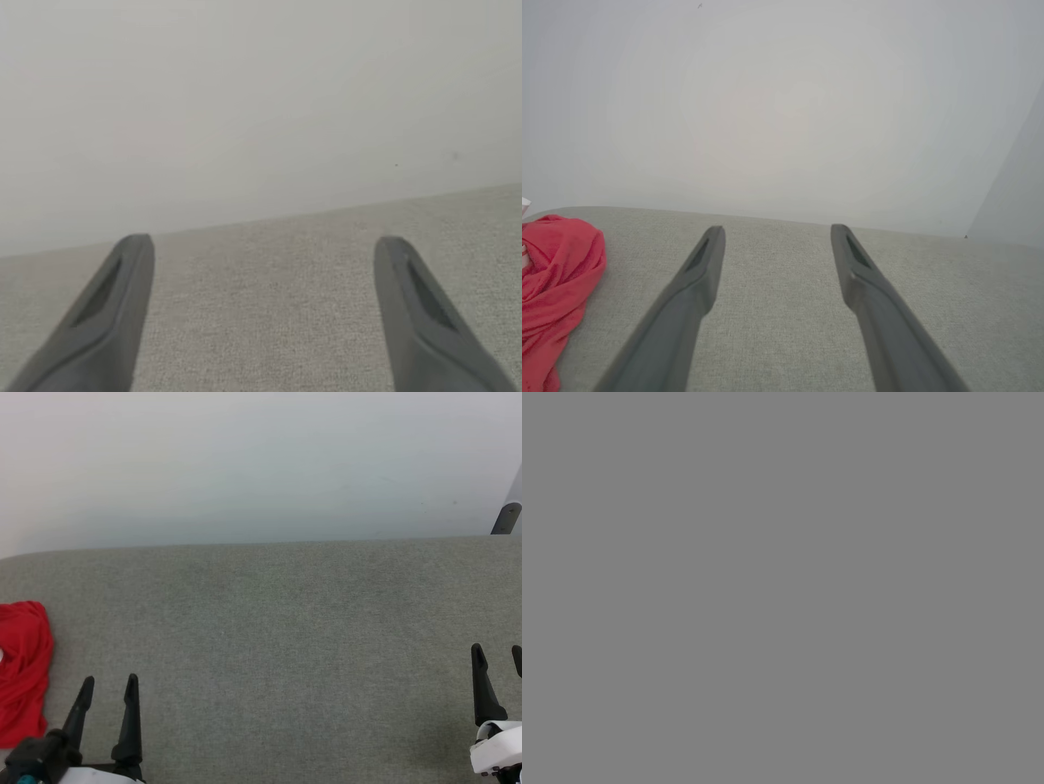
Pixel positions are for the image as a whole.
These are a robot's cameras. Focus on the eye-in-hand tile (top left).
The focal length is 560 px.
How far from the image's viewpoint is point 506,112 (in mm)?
584

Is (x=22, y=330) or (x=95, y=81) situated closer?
(x=22, y=330)

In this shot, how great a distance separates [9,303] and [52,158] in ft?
0.809

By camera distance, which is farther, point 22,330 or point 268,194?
point 268,194

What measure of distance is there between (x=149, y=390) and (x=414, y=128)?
406 millimetres

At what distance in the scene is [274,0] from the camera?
0.540m

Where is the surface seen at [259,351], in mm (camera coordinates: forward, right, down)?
(315, 0, 85)

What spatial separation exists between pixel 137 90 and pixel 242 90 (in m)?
0.111

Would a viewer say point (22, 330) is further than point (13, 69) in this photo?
No

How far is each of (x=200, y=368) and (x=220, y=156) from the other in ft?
1.105

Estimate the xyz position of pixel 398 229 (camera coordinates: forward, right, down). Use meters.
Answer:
(0.412, 0.100, 0.024)

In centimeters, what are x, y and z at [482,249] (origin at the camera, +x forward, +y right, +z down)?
(36.6, 14.3, 3.4)

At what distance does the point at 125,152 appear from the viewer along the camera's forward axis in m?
0.620

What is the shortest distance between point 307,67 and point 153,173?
0.208m

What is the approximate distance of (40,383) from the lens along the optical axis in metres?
0.078

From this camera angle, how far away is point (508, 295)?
0.323 m

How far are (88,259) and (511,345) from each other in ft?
1.044

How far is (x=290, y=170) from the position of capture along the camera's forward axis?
0.625m

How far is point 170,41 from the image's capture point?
0.562 meters

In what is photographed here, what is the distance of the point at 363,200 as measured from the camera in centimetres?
63.6

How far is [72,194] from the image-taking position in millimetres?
646
